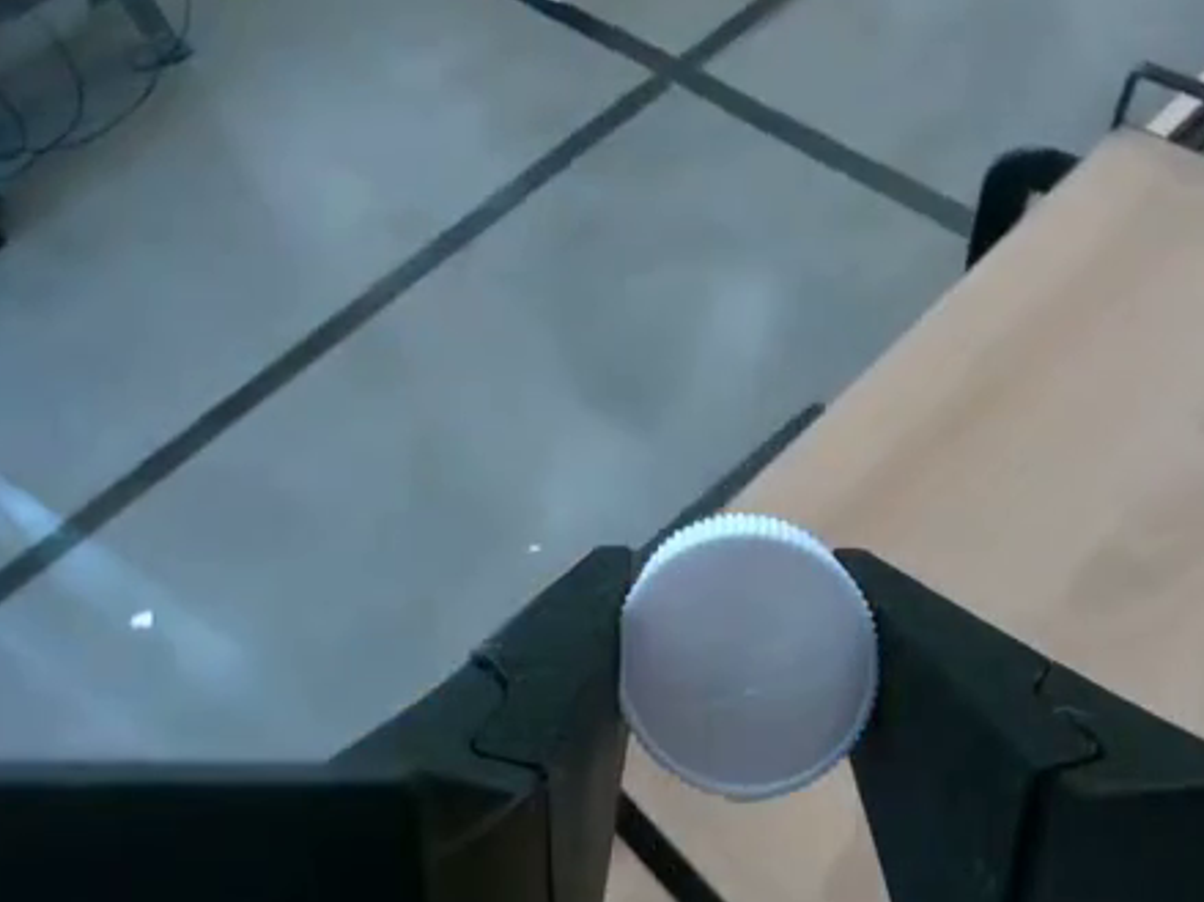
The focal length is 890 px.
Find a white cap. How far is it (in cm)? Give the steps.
Position in the image: (747, 618)
Edges: (748, 516), (748, 799)
Size in pixels = 799 − 516 = 283 px
Actual size ≈ 2.7 cm
Depth = focal length × actual size / size in pixels = 890 × 2.7 / 283 = 8.5 cm
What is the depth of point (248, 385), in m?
1.78
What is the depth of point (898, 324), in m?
1.58
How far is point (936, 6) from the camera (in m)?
2.06
